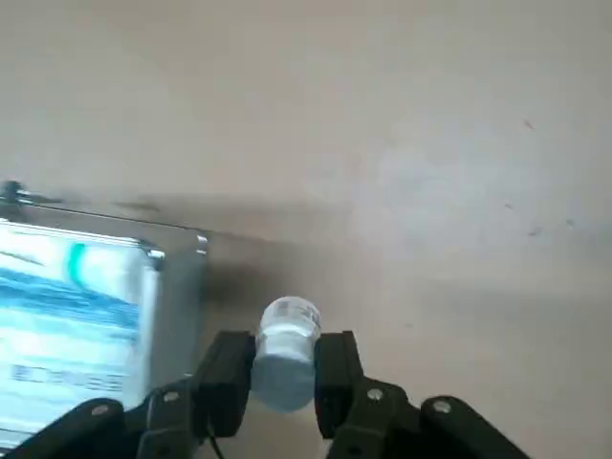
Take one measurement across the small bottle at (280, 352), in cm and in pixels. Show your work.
True size ≈ 2.0 cm
Edge pixels: (256, 350), (314, 357)
Size in the image = √((314 − 256)² + (357 − 350)²) = 58 px
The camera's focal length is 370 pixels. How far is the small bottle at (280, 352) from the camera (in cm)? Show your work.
Depth = focal length × true size ÷ size in the image = 370 × 2.0 ÷ 58 = 12.8 cm
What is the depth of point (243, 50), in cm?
34.6
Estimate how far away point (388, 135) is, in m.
0.35
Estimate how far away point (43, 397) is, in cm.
25.8
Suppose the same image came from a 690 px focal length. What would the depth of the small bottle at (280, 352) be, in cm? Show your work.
Depth = focal length × true size ÷ size in the image = 690 × 2.0 ÷ 58 = 23.8 cm
